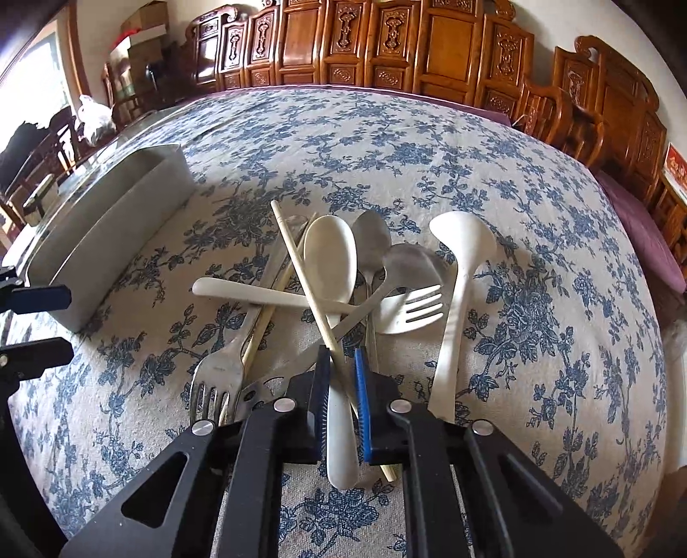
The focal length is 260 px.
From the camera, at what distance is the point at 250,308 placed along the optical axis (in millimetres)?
153

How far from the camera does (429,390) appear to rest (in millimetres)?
124

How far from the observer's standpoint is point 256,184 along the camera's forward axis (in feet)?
0.77

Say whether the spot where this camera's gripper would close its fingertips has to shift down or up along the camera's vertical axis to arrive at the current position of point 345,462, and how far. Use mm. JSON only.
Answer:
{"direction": "down", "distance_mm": 38}

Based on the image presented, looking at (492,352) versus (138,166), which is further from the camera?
(138,166)

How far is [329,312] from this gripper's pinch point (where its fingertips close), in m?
0.03

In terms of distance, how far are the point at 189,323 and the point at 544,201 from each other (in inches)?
14.26

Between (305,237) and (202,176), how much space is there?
7.70 inches

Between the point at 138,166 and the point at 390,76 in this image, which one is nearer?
the point at 138,166

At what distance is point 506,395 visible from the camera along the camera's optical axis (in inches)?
4.65

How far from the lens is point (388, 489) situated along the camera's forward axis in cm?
9.6

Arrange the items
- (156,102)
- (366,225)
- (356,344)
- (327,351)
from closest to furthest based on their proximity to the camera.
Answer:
(327,351) → (356,344) → (366,225) → (156,102)

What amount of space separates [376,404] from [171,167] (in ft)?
0.84

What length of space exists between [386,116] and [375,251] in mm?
313

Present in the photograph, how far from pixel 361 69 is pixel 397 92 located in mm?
227

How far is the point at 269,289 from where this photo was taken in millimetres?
149

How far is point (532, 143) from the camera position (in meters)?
0.34

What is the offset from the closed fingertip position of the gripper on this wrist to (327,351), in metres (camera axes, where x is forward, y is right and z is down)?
(-0.013, -0.007, -0.009)

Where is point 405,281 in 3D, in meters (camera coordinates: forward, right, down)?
(0.153, 0.037, -0.005)

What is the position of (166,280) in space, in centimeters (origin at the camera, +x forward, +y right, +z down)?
(17.0, -13.3, -0.7)

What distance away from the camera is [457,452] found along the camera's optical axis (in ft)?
0.21

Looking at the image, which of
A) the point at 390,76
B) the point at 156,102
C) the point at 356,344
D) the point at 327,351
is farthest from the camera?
the point at 156,102

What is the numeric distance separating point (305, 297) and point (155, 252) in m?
0.15

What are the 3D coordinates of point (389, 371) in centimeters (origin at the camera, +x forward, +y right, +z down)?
(13.1, 2.5, 4.2)

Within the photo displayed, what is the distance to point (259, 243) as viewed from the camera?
0.19 metres

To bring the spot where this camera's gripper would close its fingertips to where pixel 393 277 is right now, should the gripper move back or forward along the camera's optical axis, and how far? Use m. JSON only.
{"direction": "forward", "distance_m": 0.025}

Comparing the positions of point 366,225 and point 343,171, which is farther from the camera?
point 343,171
